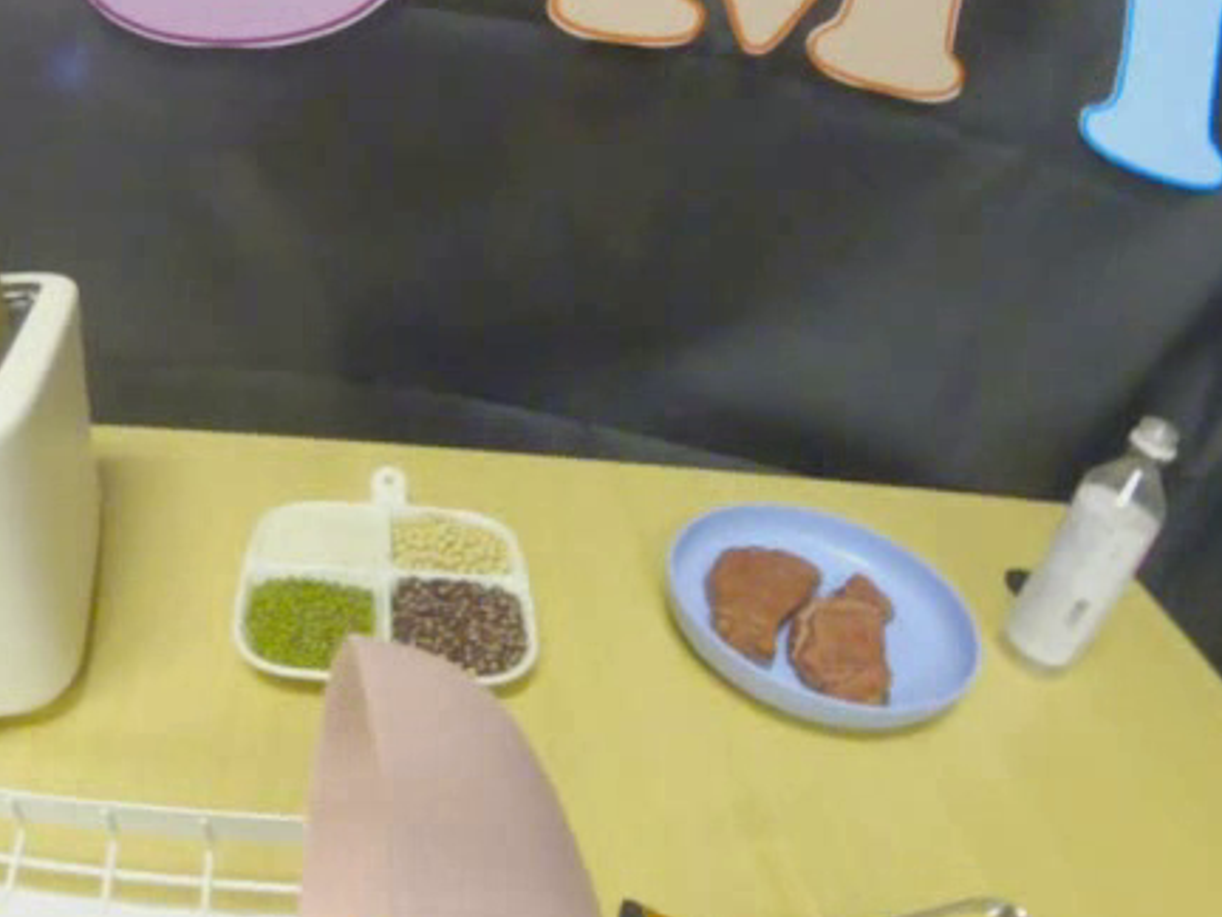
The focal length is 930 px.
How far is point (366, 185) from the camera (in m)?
0.695
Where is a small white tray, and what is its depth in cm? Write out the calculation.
Position in the image: (321, 539)
Opposite edges: (242, 574), (528, 578)
Apparent span = sqrt((528 - 242)^2 + (578 - 574)^2) = 286 px
Real span: about 17.0 cm
Depth = focal length * real span / apparent span = 930 * 17.0 / 286 = 55.3 cm
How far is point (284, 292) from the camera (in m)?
0.750
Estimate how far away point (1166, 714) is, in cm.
54.5
